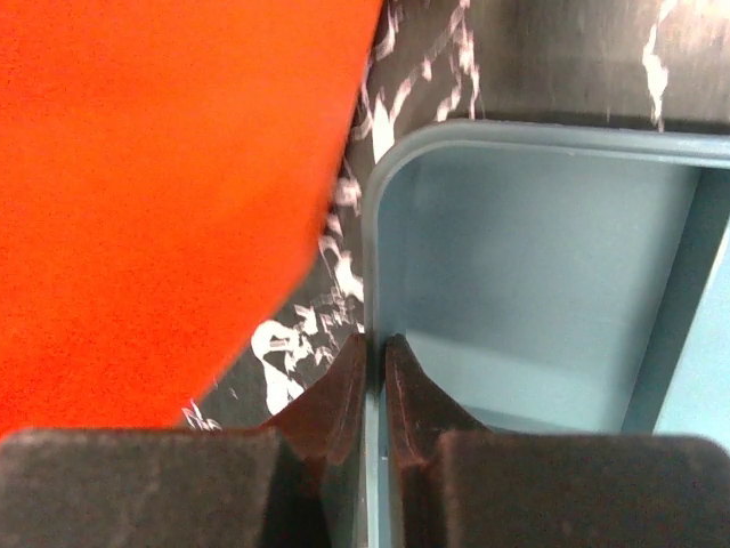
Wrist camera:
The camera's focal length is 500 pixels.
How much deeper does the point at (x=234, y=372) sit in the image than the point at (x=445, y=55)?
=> 8.1 cm
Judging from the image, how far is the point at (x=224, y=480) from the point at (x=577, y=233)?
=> 12.5 cm
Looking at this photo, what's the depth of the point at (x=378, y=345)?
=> 13.2 cm
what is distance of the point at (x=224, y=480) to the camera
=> 3.2 cm
